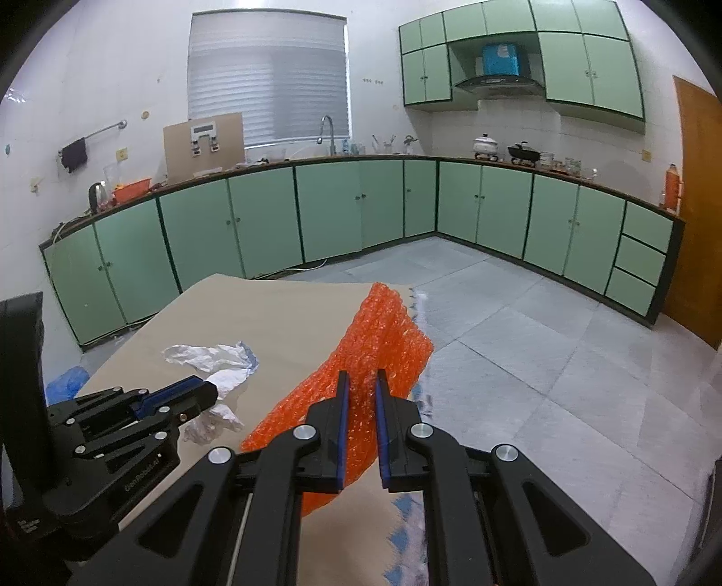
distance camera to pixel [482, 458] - 0.07 m
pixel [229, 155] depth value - 1.46 m
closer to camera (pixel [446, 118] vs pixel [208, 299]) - pixel [208, 299]
